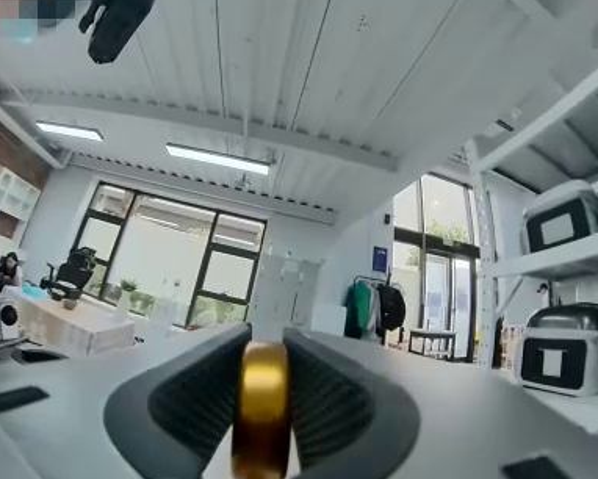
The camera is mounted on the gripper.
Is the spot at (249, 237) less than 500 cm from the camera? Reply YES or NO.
YES

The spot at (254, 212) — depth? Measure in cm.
381.5 cm

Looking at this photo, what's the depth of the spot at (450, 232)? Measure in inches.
165.0 in

